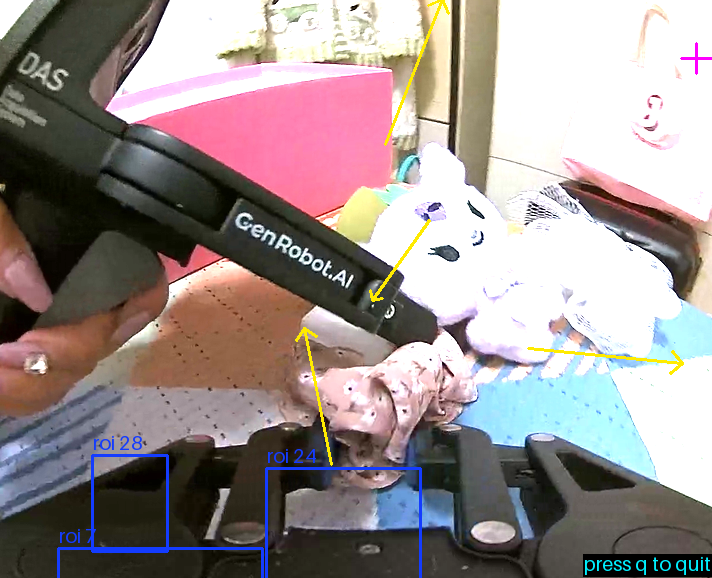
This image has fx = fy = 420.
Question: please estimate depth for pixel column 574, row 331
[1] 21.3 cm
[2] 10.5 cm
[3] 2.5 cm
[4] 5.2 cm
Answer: [1] 21.3 cm

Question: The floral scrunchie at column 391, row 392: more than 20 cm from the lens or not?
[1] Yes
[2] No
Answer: [2] No

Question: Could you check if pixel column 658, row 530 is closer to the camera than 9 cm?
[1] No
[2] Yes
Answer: [2] Yes

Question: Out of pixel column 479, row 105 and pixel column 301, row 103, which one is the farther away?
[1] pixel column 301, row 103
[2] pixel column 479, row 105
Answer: [2] pixel column 479, row 105

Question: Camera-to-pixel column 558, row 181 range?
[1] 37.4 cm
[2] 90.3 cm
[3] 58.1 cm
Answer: [2] 90.3 cm

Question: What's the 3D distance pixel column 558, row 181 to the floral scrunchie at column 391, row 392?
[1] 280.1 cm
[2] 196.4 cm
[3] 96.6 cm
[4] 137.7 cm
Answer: [3] 96.6 cm

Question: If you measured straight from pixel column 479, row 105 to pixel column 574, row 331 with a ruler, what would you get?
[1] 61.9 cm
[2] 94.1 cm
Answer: [2] 94.1 cm

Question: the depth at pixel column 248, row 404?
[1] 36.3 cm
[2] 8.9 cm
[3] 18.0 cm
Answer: [3] 18.0 cm

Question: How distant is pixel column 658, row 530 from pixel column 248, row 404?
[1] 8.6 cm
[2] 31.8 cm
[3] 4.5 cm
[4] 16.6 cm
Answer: [4] 16.6 cm

